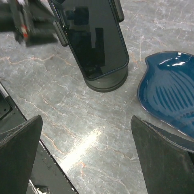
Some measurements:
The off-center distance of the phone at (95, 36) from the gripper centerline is 0.5 inches to the right.
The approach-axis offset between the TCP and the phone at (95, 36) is 4.9 inches.
